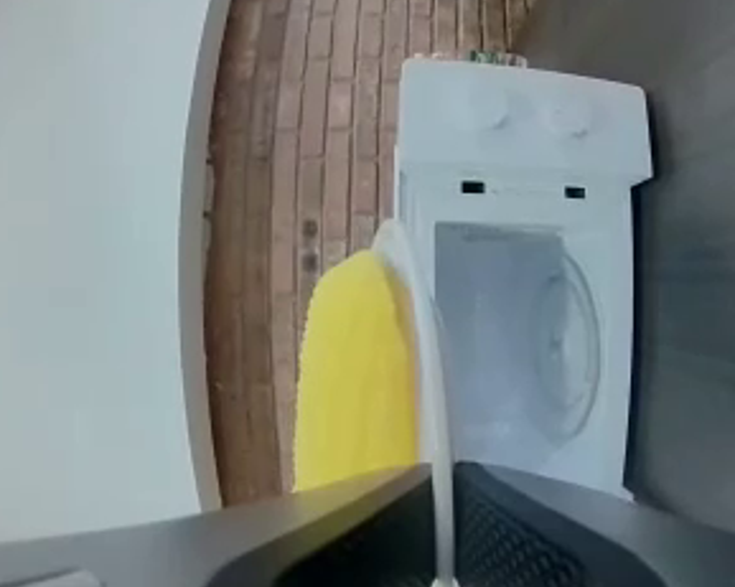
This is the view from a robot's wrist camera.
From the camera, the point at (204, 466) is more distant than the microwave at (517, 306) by 23.3 centimetres.
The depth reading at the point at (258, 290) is 83.4 centimetres.
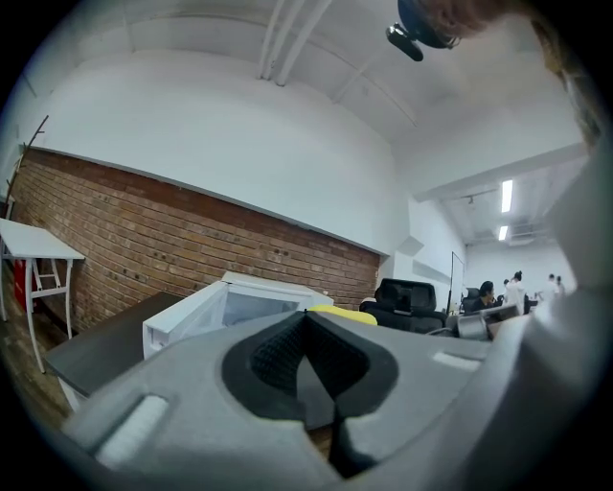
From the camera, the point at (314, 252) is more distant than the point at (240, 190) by 33.4 centimetres.
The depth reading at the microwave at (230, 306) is 63.5 centimetres.
